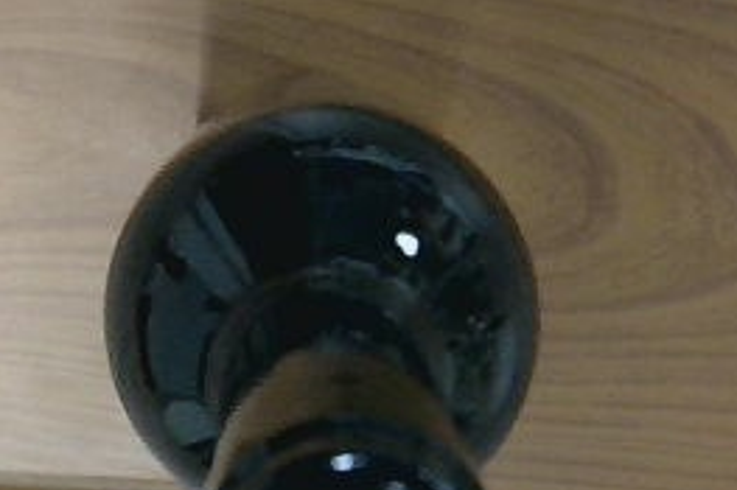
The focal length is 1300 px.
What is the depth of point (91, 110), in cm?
36.7
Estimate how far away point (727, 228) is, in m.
0.364
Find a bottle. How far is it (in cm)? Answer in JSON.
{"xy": [320, 284], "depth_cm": 18.8}
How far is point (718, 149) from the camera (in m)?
0.361
